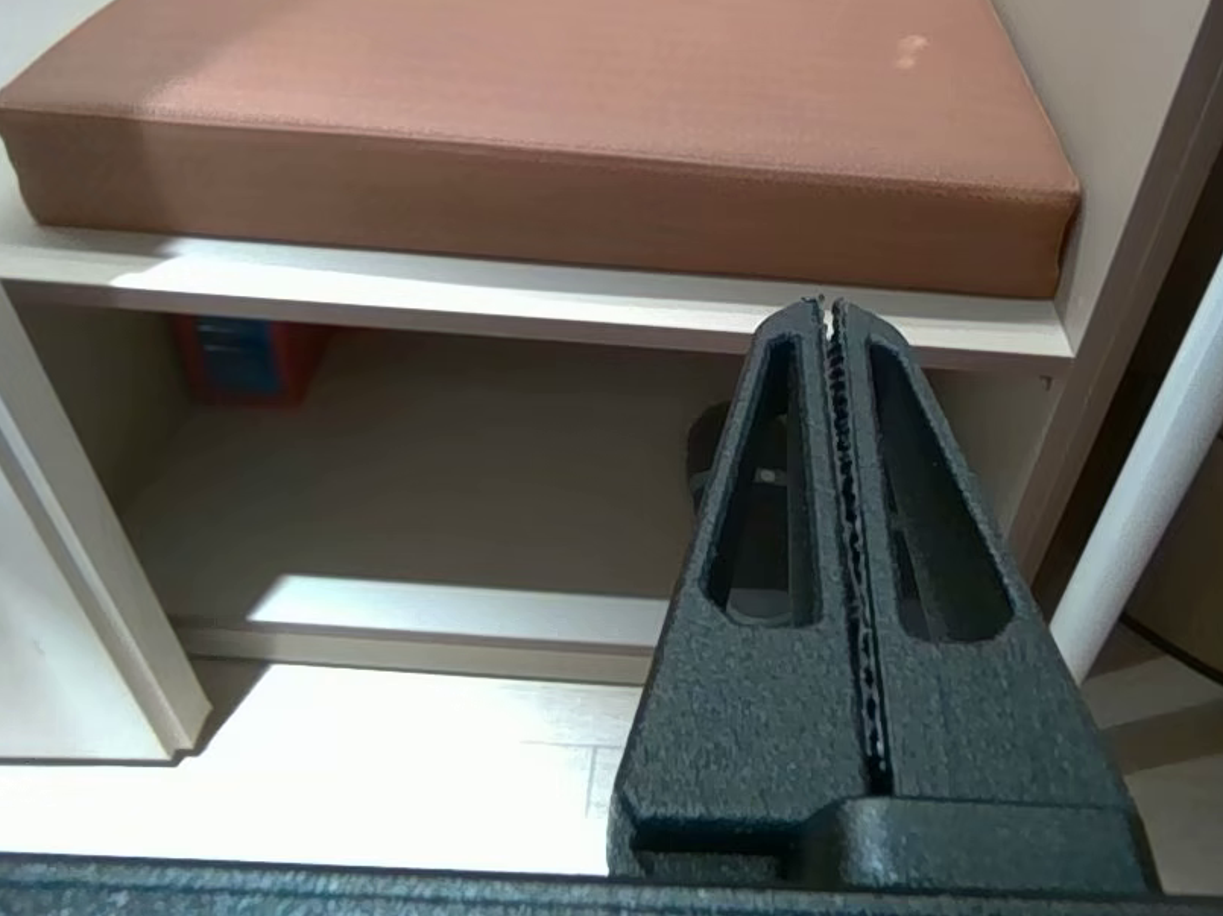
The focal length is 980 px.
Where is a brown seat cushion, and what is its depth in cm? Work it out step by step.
Location: (404, 79)
Edge pixels: (47, 52), (1049, 127)
Size in pixels = √((1049 - 47)² + (127 - 52)²) = 1005 px
True size ≈ 65.7 cm
Depth = focal length × true size / size in pixels = 980 × 65.7 / 1005 = 64.1 cm
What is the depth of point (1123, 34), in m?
0.572
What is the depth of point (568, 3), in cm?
74.8
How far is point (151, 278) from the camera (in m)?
0.612
